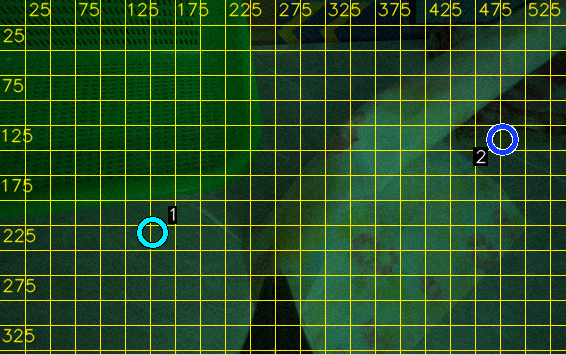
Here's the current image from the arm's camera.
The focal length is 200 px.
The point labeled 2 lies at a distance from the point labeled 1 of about 59.5 centimeters.
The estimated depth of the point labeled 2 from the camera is 36.2 centimeters.
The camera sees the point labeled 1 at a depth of 25.4 centimeters.
